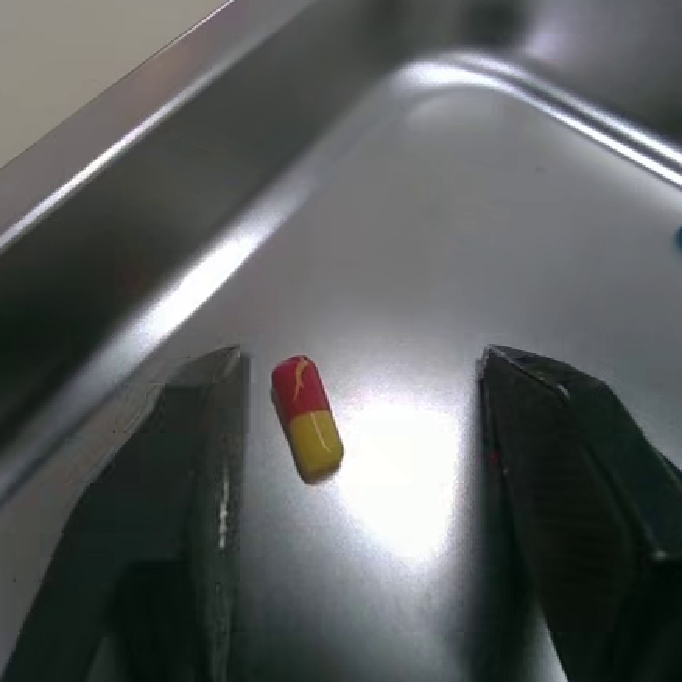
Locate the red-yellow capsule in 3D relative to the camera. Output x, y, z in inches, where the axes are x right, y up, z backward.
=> (-0.1, -0.6, -3.7)
